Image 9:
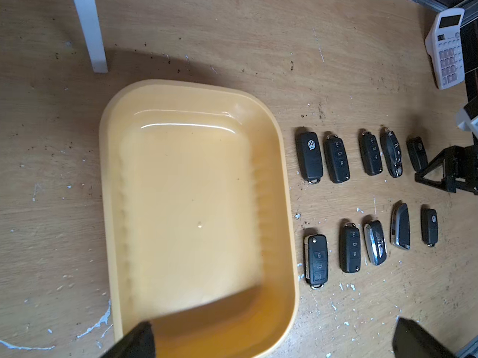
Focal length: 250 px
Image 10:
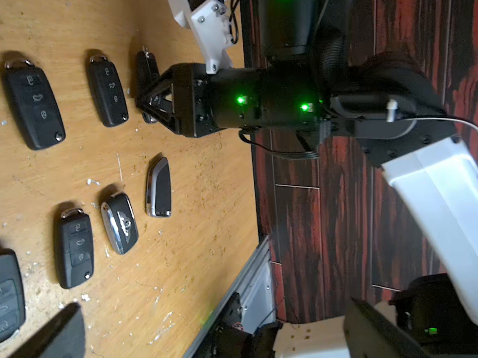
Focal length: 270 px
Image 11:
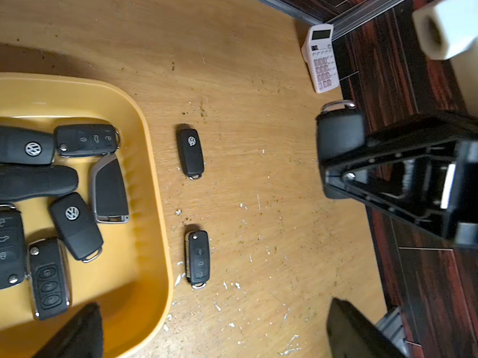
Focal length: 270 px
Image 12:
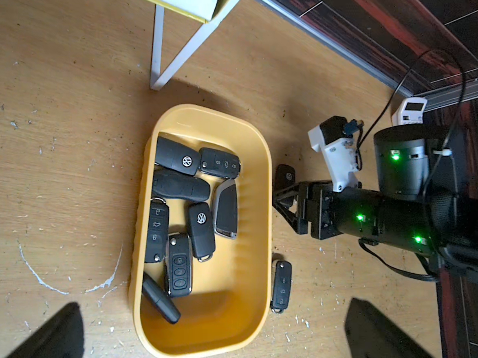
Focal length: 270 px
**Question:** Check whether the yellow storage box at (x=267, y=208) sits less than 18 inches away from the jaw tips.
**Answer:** yep

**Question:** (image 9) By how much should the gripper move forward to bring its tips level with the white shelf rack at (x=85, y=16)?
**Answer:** 5.9 inches

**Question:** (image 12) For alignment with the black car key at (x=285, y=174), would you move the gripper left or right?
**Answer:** right

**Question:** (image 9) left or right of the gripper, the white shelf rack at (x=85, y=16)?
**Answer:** left

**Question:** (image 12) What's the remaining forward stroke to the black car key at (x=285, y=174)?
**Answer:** 13.2 inches

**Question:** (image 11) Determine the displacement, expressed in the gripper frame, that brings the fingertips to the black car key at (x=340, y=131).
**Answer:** right 3.5 inches; up 0.7 inches; forward 4.6 inches

